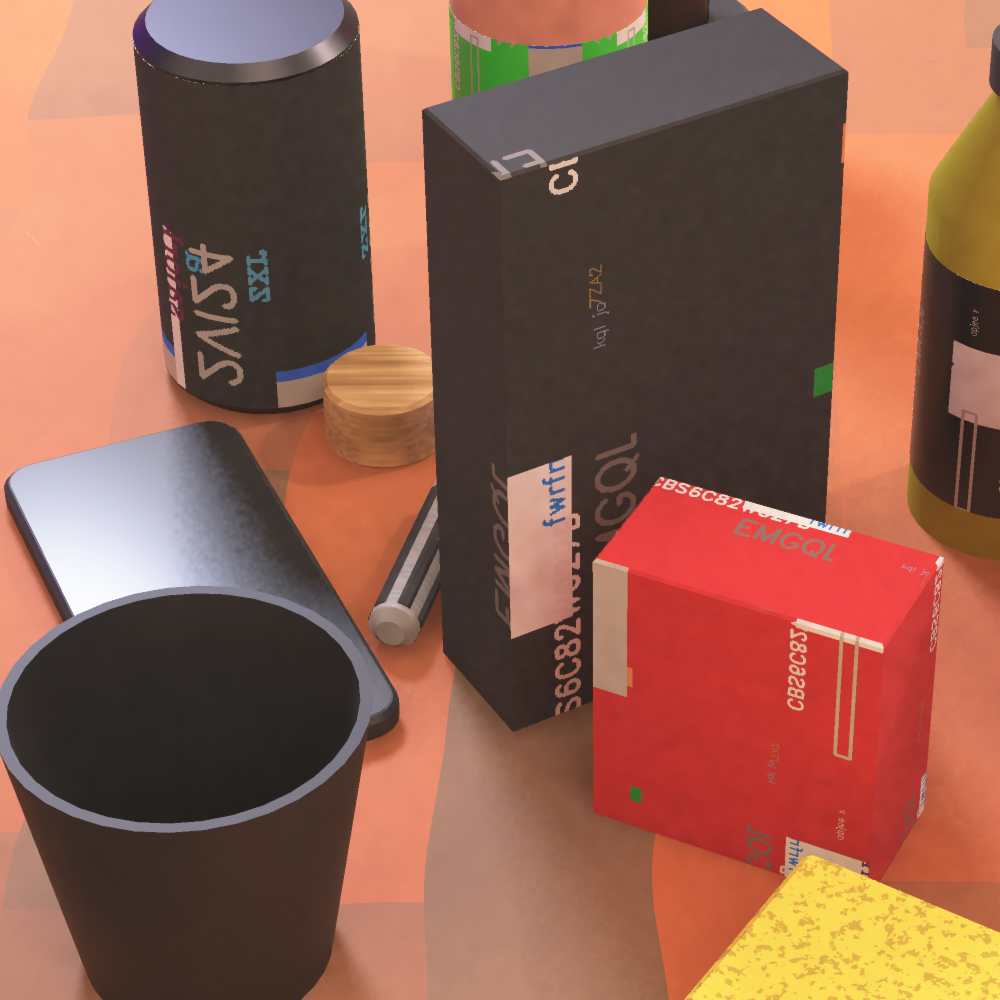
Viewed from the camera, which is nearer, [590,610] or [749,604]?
[749,604]

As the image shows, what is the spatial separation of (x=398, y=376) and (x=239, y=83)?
0.105 m

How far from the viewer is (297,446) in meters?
0.968

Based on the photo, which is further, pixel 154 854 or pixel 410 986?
pixel 410 986

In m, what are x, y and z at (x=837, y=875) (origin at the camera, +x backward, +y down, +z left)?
(-0.763, 0.089, -0.080)

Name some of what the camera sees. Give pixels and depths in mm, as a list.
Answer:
- can (256, 194): 930 mm
- cup (192, 750): 805 mm

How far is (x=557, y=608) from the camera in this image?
2.767 feet

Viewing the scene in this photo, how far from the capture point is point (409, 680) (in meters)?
0.879

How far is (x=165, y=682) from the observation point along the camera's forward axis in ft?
2.608

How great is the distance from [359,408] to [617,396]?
0.151 m

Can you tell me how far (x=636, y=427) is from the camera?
32.39 inches

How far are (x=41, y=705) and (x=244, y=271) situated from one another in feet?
0.699

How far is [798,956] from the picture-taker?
0.741 metres

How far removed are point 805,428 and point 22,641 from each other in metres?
0.227

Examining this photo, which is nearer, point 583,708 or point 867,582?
point 867,582

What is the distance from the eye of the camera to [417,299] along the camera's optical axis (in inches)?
40.61

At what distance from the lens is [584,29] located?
951 millimetres

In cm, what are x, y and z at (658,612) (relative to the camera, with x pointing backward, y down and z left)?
(-78.3, 2.7, -3.9)
